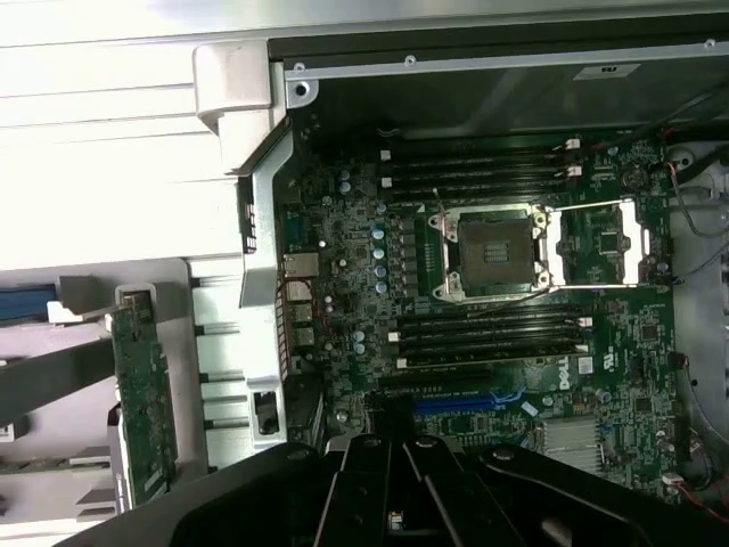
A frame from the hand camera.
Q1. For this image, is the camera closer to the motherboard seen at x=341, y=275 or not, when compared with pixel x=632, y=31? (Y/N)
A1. N.

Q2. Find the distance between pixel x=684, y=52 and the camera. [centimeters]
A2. Roughly 20.6 centimeters.

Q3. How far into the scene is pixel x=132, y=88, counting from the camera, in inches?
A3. Roughly 14.4 inches.

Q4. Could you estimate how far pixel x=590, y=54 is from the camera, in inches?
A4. Roughly 8.1 inches.

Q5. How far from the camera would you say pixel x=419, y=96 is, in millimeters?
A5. Roughly 243 millimeters.

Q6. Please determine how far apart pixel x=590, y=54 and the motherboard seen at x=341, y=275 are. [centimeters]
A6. Roughly 21.7 centimeters.

